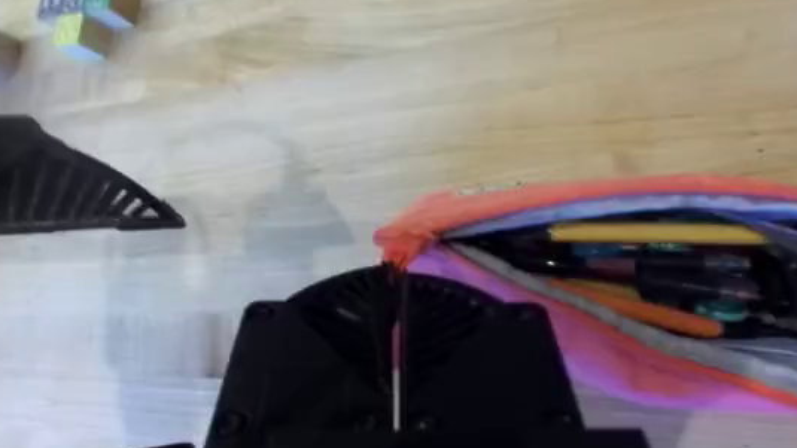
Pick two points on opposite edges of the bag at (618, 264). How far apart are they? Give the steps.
Physical size ≈ 9.1 cm
Edge pixels: (615, 395), (621, 181)
Size in the image = √((621 − 615)² + (395 − 181)²) = 214 px
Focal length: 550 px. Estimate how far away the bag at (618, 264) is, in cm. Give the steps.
Distance = focal length × physical size / size in the image = 550 × 9.1 / 214 = 23.4 cm
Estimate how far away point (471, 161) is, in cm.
34.6
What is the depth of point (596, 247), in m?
0.263
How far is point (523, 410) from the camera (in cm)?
11.7
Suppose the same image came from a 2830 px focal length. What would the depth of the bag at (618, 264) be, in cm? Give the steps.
Distance = focal length × physical size / size in the image = 2830 × 9.1 / 214 = 120.3 cm
